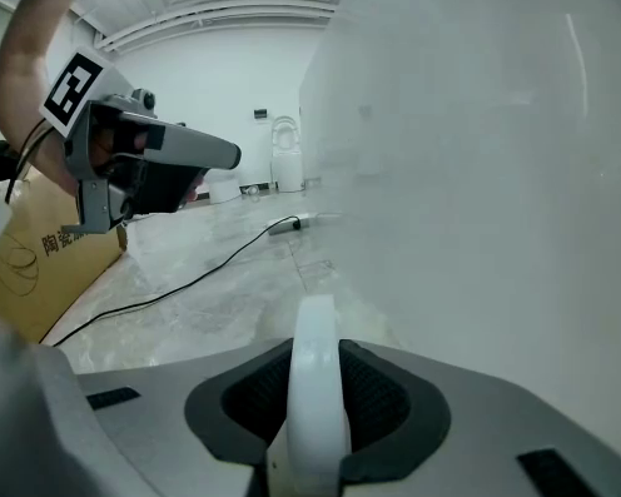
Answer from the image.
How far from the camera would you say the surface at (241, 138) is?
~240.0 cm.
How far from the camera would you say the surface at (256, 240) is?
~74.1 cm.
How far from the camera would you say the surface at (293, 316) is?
~35.2 cm.
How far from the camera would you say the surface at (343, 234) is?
~41.6 cm.
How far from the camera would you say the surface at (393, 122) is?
~19.2 cm.
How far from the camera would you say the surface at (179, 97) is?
~195.6 cm.
